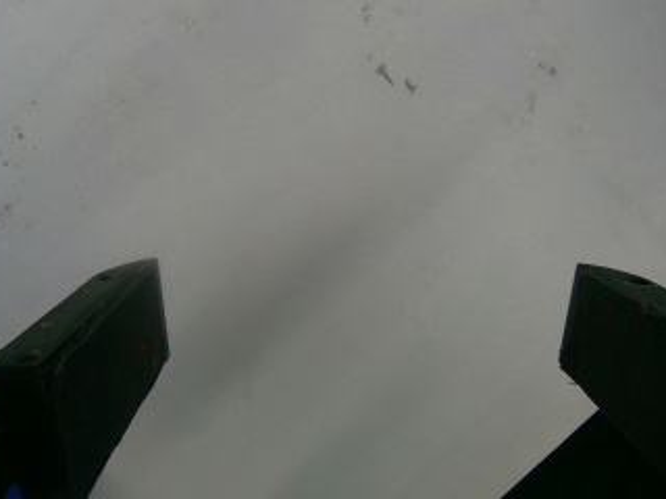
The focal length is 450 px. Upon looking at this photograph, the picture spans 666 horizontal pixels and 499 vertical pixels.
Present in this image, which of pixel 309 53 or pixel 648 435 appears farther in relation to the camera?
pixel 309 53

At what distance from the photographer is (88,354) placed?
0.212 ft

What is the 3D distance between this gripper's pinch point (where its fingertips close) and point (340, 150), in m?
0.072

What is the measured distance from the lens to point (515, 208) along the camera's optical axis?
18.8 centimetres

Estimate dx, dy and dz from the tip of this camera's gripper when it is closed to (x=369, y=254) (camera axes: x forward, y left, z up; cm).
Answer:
(6.7, -0.9, 0.6)

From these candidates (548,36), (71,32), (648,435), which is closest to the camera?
(648,435)

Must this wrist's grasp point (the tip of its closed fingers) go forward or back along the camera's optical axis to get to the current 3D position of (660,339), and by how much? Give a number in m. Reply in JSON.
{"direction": "back", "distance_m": 0.043}

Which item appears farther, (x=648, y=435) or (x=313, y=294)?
(x=313, y=294)

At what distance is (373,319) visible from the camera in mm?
186

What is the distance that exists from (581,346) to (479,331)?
4.28 inches

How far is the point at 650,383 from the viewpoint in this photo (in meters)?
0.072

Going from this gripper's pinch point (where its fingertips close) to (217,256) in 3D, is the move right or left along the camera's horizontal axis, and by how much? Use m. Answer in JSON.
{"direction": "left", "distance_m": 0.049}

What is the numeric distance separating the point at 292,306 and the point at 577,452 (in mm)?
153

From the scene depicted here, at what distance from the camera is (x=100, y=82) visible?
15.0cm

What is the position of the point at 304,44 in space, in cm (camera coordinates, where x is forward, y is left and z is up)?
(16.1, 1.0, 7.3)

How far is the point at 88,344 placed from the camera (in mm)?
65

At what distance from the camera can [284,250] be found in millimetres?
174

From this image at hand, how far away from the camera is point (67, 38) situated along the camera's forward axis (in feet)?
0.480

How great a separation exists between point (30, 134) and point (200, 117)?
5.7 centimetres

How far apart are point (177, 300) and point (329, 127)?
8.7 centimetres

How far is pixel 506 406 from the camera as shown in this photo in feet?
0.668

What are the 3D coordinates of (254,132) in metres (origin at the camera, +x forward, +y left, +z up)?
(0.163, 0.028, 0.043)

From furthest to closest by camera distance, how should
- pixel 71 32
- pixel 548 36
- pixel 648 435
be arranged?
pixel 548 36, pixel 71 32, pixel 648 435

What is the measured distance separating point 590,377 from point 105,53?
0.167 m

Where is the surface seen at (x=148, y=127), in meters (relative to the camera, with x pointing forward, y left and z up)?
(0.156, 0.065, 0.043)

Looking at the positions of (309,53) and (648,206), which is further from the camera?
(648,206)

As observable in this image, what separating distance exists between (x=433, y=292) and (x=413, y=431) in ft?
0.205
